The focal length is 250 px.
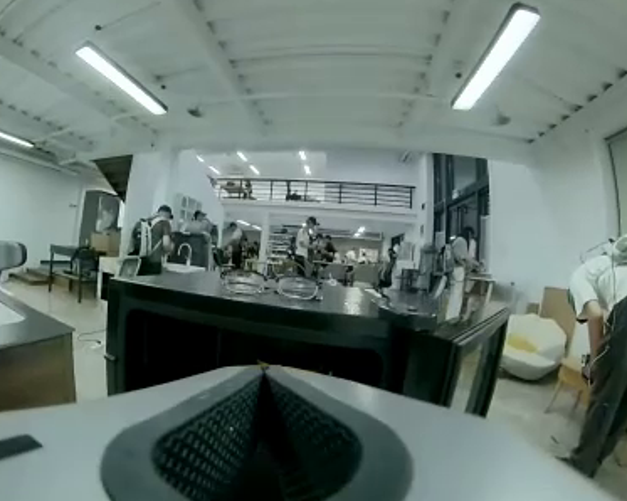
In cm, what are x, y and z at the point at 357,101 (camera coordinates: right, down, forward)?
(54.9, -170.6, 271.2)

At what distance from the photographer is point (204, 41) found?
1555 millimetres

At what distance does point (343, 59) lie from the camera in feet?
6.661

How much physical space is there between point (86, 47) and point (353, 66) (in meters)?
2.375

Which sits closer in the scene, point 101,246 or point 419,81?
point 419,81

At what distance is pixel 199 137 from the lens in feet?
10.939

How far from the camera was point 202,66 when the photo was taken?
2.054 m

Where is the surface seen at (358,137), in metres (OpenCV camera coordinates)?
(0.629, -1.484, 3.211)

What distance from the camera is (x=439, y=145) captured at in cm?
308.8

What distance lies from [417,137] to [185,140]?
10.862 feet

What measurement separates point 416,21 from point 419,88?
34.95 inches

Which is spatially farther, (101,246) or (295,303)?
(101,246)

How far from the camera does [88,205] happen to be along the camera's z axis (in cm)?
372.6

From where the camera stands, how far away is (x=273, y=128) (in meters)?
3.284

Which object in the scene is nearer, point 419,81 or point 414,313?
point 414,313

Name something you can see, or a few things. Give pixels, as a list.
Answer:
- black glass-fronted counter [288, 328]

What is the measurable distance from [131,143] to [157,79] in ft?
6.310

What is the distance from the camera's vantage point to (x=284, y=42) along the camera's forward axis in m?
1.825
